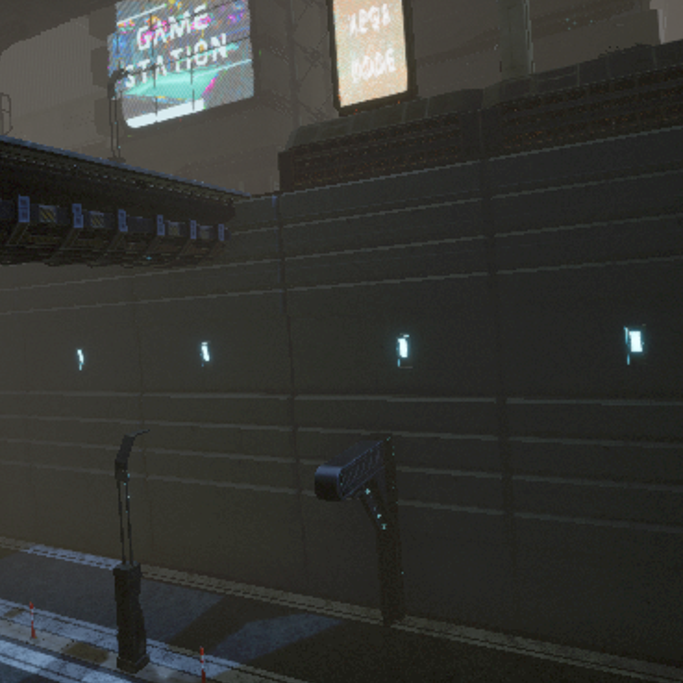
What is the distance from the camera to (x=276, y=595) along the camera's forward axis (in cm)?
1823

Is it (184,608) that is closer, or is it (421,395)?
(421,395)

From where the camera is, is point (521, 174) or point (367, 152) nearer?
point (521, 174)

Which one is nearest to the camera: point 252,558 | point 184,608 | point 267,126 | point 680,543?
point 680,543

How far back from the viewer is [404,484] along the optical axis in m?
16.4

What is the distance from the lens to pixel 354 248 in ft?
54.4

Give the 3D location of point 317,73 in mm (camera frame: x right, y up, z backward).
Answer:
(-1496, 16203, -34440)

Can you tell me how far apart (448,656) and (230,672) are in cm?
523

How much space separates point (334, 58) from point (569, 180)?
8.25m

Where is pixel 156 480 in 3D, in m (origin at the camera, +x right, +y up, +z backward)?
(-6.33, -4.64, -20.10)

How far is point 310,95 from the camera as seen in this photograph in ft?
110

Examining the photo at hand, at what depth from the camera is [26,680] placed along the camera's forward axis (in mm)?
14534

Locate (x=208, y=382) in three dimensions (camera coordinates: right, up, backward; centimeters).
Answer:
(-437, -125, -1911)

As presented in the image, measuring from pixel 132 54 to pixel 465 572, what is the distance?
102ft

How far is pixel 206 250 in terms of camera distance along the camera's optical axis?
17229 millimetres

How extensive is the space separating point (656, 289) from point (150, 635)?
1537cm

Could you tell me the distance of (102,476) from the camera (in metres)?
21.1

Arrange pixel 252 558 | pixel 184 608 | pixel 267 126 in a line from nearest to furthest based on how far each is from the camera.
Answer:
1. pixel 184 608
2. pixel 252 558
3. pixel 267 126

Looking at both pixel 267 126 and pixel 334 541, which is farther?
pixel 267 126

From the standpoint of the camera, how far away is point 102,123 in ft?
110

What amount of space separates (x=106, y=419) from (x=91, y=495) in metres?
3.09

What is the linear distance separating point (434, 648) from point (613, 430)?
22.5 ft

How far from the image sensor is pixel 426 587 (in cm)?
1671
